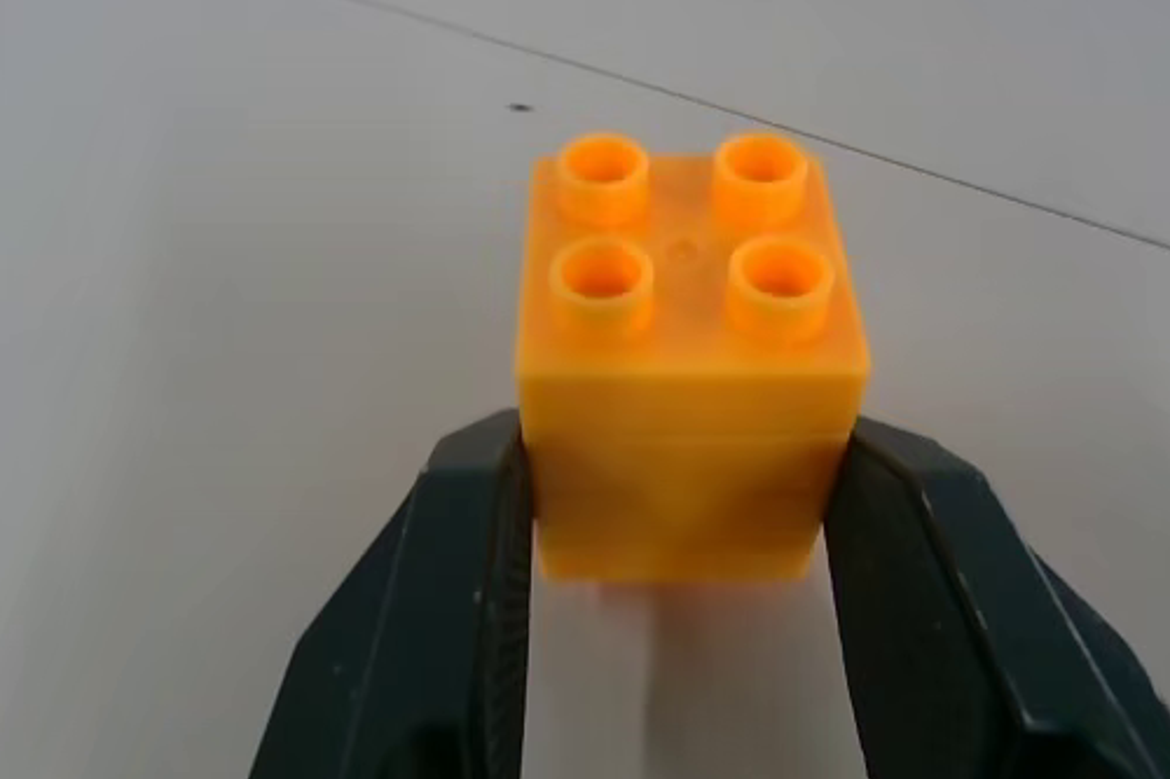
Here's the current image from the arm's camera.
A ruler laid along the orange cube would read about 4.5 cm.
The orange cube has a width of 3.0 cm.
